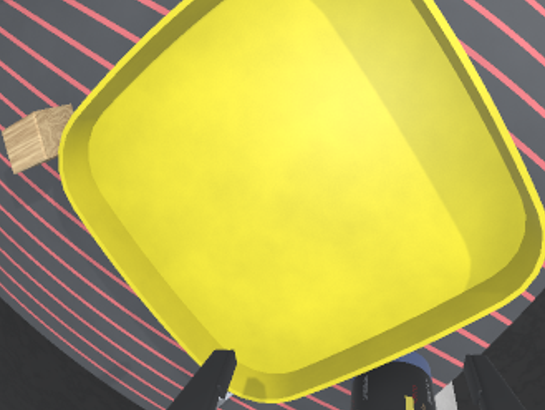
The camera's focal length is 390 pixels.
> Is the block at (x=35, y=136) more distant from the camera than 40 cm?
Nope
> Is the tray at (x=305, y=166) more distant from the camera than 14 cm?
Yep
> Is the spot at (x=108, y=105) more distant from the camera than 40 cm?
Nope
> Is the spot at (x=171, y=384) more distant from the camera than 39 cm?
Nope
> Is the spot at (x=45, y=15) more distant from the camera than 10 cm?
Yep
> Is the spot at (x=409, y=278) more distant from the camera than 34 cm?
Nope
